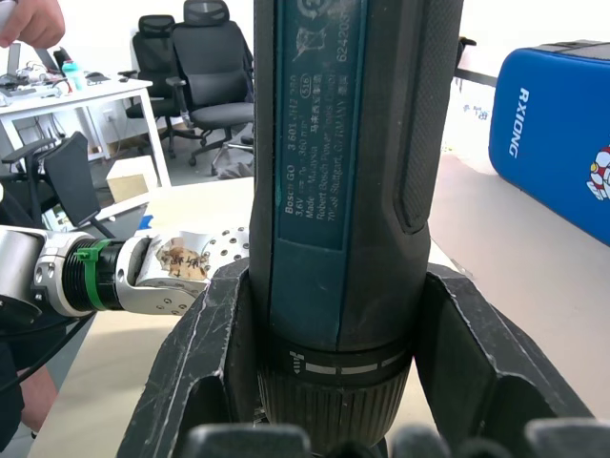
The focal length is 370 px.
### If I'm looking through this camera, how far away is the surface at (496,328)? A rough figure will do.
62 millimeters

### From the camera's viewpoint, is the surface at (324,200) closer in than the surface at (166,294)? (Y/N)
Y

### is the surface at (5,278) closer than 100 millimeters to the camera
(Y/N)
N

